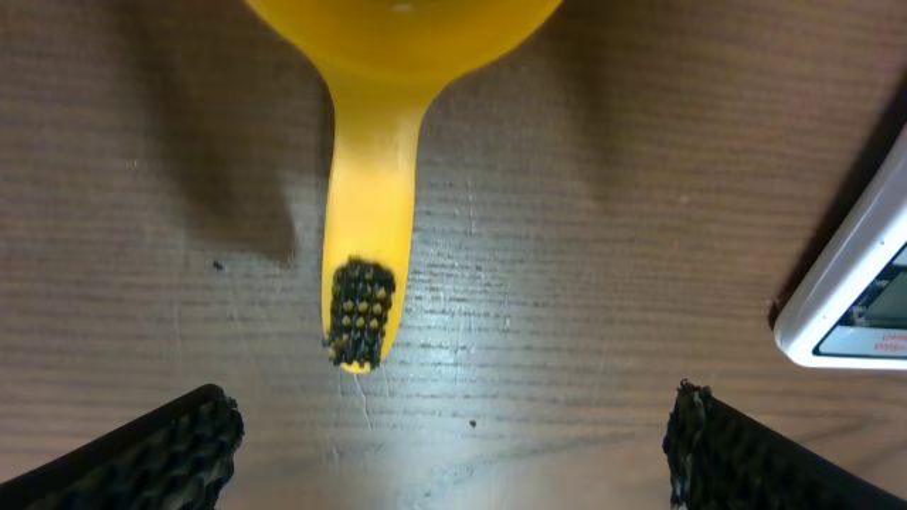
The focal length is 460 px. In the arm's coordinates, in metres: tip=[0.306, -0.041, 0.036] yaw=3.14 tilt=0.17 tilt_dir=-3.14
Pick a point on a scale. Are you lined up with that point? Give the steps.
Scale: at (842, 319)
Going straight down, the gripper lands at: (426, 299)
Error right in the image ≈ 0.130 m
Error up in the image ≈ -0.009 m
Image right, in the arm's axes = (cos(yaw), sin(yaw)) = (cos(3.14), sin(3.14)) = (-1.000, 0.002)
Image up, in the arm's axes = (-sin(yaw), cos(yaw)) = (-0.002, -1.000)
Move = error right * image right + error up * image up = 0.130 * (-1.000, 0.002) + (-0.009) * (-0.002, -1.000) = (-0.130, 0.009) m
Target = tip + move = (0.306, -0.041) + (-0.130, 0.009) = (0.176, -0.032) m
Distance to move = sqrt((-0.130)^2 + 0.009^2) = 0.130 m
Lined up (within 0.02 m)? 0.130 >= 0.02, so no
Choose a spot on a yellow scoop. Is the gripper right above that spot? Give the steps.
Yellow scoop: at (389, 48)
Going straight down, the gripper lands at: (426, 299)
Error right in the image ≈ -0.008 m
Error up in the image ≈ 0.069 m
Image right, in the arm's axes = (cos(yaw), sin(yaw)) = (cos(3.14), sin(3.14)) = (-1.000, 0.002)
Image up, in the arm's axes = (-sin(yaw), cos(yaw)) = (-0.002, -1.000)
Move = error right * image right + error up * image up = -0.008 * (-1.000, 0.002) + 0.069 * (-0.002, -1.000) = (0.008, -0.069) m
Target = tip + move = (0.306, -0.041) + (0.008, -0.069) = (0.314, -0.110) m
Distance to move = sqrt(0.008^2 + (-0.069)^2) = 0.069 m
Lined up (within 0.02 m)? 0.069 >= 0.02, so no
